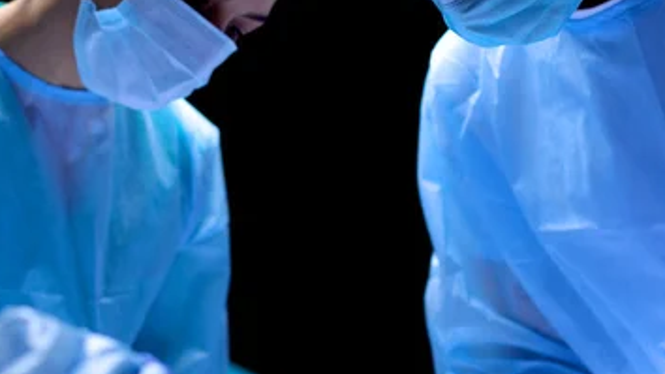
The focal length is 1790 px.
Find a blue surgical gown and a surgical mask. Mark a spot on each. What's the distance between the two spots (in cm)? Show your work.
Blue surgical gown: pixel (92, 205), depth ≈ 173.4 cm
Surgical mask: pixel (145, 46), depth ≈ 168.2 cm
Gap across the image ≈ 16.1 cm
Depth gap = 173.4 - 168.2 = 5.2 cm
Total distance = √(gap across the image² + depth gap²) = √(16.1² + 5.2²) = 16.9 cm
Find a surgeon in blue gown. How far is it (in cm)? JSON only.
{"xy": [128, 77], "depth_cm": 169.1}
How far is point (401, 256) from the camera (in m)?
2.319
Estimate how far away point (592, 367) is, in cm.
167.0
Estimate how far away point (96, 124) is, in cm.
176.9
